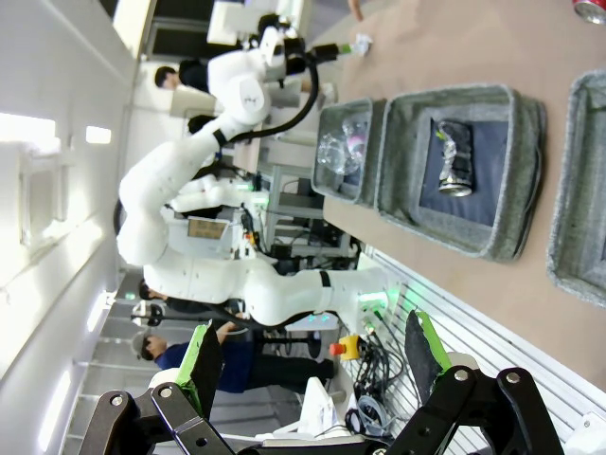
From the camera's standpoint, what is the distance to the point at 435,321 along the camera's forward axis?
2.450 ft

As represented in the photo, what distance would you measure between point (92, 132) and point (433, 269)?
13.651ft

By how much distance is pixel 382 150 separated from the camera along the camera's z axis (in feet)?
1.96

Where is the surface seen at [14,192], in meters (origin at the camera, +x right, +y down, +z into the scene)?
(-2.000, -0.301, 1.809)

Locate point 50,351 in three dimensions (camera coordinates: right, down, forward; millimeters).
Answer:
(-2274, 1039, 2435)

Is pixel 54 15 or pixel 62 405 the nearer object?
pixel 54 15

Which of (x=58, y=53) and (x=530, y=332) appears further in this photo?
(x=58, y=53)

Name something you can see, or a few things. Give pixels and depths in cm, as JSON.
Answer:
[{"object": "black-silver can", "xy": [453, 160], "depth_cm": 47.6}]

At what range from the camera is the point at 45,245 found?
96.23 inches

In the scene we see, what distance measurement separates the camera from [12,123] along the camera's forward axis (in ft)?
5.50

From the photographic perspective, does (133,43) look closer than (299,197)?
No

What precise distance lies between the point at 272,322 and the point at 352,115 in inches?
22.32

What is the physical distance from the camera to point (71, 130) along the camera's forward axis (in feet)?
9.29

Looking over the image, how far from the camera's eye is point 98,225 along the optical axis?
12.858 feet

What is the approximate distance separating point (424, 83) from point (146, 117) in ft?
18.79

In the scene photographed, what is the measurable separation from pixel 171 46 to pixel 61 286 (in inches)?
174.94

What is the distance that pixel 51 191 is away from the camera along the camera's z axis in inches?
96.38

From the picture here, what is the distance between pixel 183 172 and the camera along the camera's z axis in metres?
0.75
